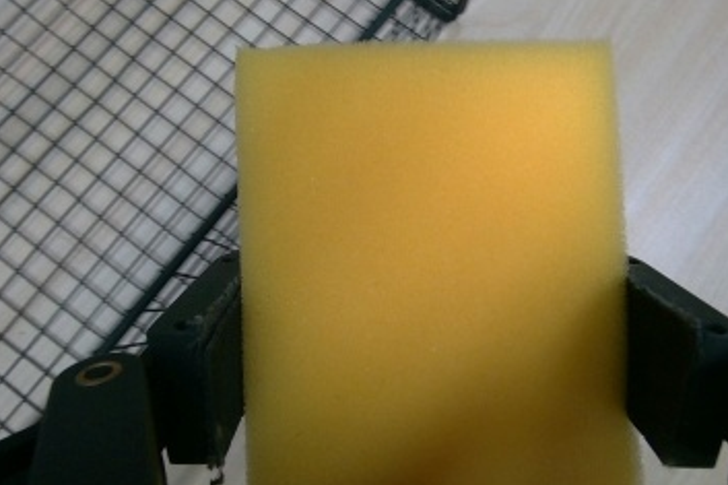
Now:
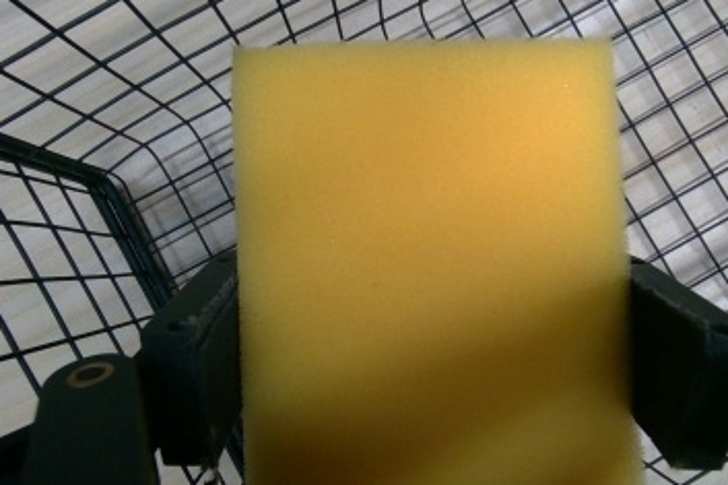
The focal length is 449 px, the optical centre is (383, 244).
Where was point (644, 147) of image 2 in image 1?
[34, 281]
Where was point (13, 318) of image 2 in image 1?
out of view
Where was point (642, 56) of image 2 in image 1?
[15, 221]
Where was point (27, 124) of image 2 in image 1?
out of view
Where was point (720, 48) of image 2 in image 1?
[66, 195]
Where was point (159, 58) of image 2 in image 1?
out of view
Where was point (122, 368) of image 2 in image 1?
on the gripper
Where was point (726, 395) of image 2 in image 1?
on the gripper
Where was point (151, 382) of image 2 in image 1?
on the gripper
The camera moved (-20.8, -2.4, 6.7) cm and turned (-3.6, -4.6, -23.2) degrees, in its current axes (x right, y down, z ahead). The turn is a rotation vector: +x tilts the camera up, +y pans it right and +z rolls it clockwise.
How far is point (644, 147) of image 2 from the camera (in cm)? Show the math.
Same point in image 1: (34, 281)
Lens distortion: small
Without the rotation = (34, 281) rotated by (3.6, 4.6, 23.2) degrees = (104, 126)
Shift in x = 104 - 644 = -540 px
Pixels from centre = 104 - 383 = -279 px
Depth = (focal length · move right - pixels from centre · move ahead) / shift = (449 · (-20.8) - (-279) · 6.7) / (-540) = (-9339.2 - (-1869.3)) / (-540) = -7469.9 / (-540) = 13.8 cm
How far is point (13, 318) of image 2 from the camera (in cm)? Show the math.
Same point in image 1: out of view, so can't triangulate
Depth ≈ 13.7 cm
